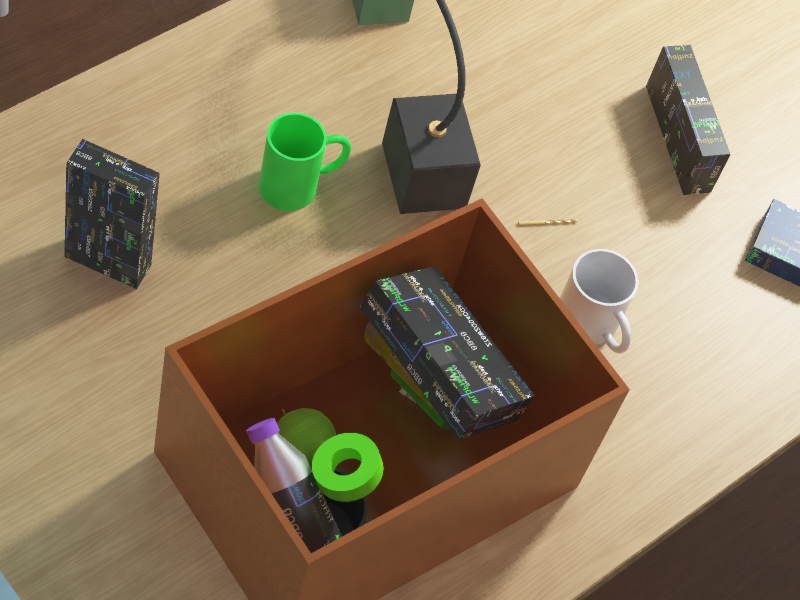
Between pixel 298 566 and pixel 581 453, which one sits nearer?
pixel 298 566

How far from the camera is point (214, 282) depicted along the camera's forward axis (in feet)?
7.035

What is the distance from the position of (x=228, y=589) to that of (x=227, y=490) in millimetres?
146

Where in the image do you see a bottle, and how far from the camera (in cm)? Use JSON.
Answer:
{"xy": [293, 485], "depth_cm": 183.6}

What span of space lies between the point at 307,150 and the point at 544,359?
40.5cm

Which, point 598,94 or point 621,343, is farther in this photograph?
point 598,94

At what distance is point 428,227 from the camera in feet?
6.432

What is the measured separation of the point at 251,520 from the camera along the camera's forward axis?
1.832m

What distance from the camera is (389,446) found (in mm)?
2066

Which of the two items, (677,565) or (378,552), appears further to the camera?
(677,565)

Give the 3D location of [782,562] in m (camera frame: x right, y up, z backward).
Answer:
(0.598, -0.410, -2.981)

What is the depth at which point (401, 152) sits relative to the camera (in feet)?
7.208

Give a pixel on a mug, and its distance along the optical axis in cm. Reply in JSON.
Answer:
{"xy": [602, 296], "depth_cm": 221.4}

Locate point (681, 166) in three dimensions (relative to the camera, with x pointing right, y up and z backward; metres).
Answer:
(0.341, 0.162, -2.312)

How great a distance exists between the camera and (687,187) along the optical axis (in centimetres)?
230.2

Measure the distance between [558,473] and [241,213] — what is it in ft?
1.620

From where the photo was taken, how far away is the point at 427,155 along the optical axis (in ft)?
7.124

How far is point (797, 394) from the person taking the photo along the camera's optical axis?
2.190 metres

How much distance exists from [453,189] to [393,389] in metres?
0.260
